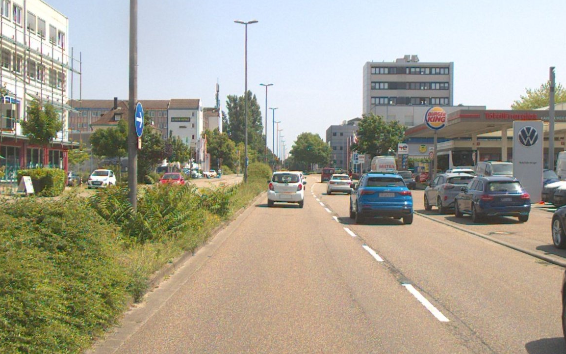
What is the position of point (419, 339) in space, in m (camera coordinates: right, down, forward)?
(1.34, 1.51, 7.76)

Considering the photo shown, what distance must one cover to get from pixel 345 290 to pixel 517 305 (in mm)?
2315

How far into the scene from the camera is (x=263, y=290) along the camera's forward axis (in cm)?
1081

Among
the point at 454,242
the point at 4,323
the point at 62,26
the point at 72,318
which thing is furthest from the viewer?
the point at 62,26

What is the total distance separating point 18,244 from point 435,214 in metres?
27.0

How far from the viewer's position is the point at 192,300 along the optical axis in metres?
9.88

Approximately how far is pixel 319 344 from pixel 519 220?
20.6 metres

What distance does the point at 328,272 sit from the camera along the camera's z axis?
1301 centimetres

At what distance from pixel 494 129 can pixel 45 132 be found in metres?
43.5

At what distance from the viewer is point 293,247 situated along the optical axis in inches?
672

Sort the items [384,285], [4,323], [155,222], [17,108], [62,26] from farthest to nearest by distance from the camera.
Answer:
[62,26]
[17,108]
[155,222]
[384,285]
[4,323]

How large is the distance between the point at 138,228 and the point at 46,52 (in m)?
54.1

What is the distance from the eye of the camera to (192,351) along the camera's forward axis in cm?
697

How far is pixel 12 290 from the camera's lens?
15.9 ft

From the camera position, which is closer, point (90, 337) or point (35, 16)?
point (90, 337)

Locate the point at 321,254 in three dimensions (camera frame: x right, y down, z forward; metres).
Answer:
(0.78, 1.46, 15.68)

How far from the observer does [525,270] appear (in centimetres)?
1399

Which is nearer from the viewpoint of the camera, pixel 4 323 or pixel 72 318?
pixel 4 323

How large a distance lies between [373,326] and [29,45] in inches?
2229

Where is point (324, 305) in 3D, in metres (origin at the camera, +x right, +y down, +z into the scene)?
(0.51, 1.49, 9.68)

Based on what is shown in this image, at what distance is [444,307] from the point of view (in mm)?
9661

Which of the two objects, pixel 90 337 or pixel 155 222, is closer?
pixel 90 337

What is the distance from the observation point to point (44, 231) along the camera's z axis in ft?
20.7
